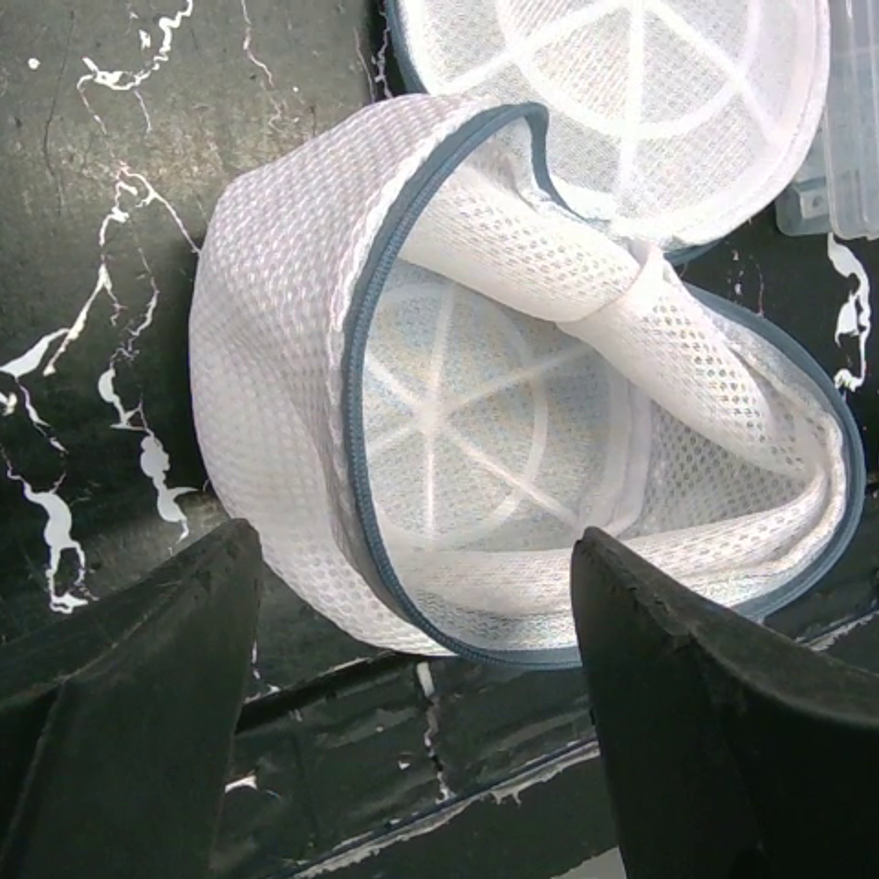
Which way is the laundry bag at [480, 392], left or right of the gripper jaws? Answer: Right
How far past the fingertips, in the pointing direction, is the laundry bag at [480, 392]? Answer: 114 millimeters
